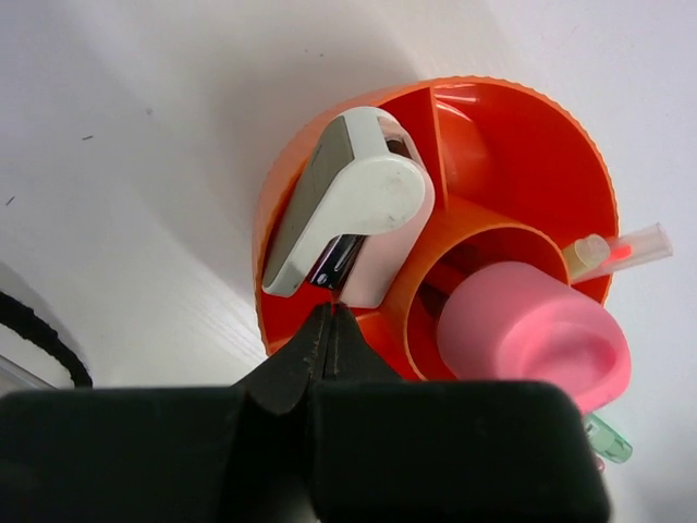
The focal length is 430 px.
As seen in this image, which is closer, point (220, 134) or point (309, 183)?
point (309, 183)

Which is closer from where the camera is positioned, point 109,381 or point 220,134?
point 220,134

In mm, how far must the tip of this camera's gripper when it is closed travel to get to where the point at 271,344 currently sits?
29

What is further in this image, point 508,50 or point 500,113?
point 508,50

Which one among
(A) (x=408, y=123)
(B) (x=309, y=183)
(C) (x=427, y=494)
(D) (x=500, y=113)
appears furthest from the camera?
(D) (x=500, y=113)

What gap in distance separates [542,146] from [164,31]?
17.3 cm

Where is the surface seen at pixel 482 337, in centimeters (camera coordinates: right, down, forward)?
(3.4, 2.0, 11.2)

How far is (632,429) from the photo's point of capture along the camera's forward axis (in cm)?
36.8

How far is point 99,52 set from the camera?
0.186m

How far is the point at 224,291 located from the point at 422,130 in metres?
0.142

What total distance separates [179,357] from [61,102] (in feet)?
0.458

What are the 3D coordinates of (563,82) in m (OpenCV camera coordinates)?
(0.123, -0.105, 0.246)

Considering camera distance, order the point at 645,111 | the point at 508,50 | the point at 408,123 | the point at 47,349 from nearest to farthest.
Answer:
the point at 408,123 → the point at 47,349 → the point at 508,50 → the point at 645,111

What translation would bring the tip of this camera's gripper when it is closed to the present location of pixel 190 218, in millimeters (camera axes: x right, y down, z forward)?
(-77, -41, 69)

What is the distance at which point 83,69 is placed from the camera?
0.187 meters

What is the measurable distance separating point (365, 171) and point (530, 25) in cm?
18.5

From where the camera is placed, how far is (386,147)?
4.40 inches

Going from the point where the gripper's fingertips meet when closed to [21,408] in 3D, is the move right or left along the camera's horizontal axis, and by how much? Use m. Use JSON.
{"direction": "left", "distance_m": 0.019}

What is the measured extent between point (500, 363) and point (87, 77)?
0.675ft

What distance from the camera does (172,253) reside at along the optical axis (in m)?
0.221

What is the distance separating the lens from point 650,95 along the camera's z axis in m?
0.264

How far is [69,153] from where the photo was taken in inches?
7.69

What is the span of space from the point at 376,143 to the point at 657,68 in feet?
0.815

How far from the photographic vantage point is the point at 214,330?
24.1cm

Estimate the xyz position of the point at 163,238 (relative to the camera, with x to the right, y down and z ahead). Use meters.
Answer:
(-0.097, -0.013, 0.218)

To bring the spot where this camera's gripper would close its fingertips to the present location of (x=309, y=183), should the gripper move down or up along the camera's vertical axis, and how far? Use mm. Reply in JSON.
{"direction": "up", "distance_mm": 42}

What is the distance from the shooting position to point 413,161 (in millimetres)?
114
